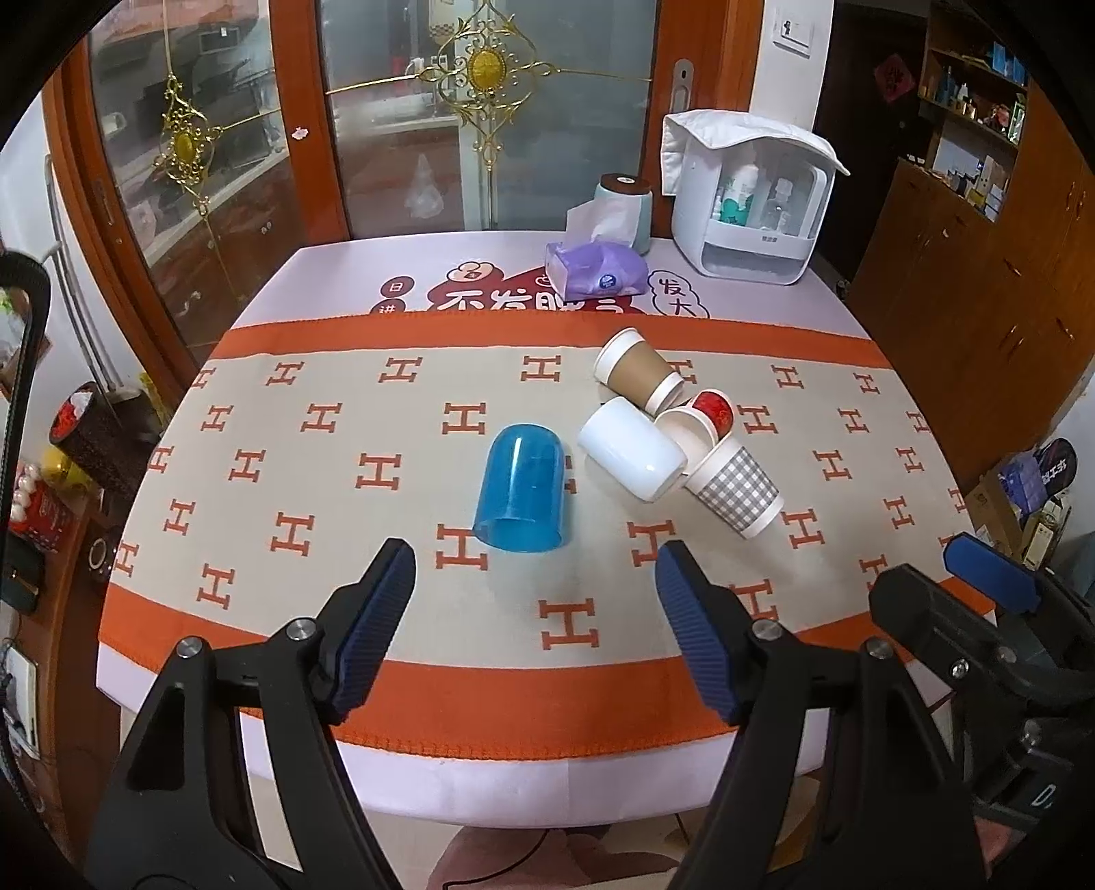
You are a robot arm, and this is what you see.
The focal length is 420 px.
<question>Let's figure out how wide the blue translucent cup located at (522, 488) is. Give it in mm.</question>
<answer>74 mm</answer>
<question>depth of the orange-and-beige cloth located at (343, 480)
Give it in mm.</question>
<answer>410 mm</answer>
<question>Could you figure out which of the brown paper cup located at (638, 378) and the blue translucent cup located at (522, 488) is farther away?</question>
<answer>the brown paper cup</answer>
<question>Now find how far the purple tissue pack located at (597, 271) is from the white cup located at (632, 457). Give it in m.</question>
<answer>0.337 m</answer>
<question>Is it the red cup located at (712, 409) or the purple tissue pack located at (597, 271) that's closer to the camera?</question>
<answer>the red cup</answer>
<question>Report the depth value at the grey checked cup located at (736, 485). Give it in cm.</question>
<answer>35.1 cm</answer>
